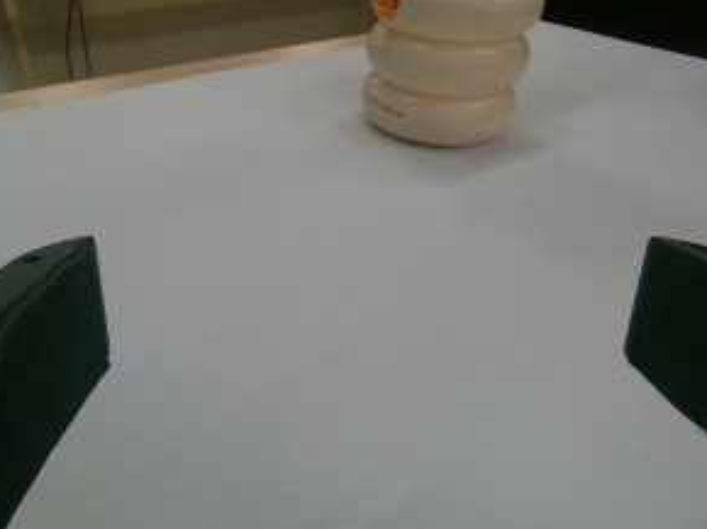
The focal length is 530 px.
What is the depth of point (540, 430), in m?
0.168
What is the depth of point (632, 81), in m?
0.464
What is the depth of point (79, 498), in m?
0.144
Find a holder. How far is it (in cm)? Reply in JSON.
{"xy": [452, 54], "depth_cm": 30.4}
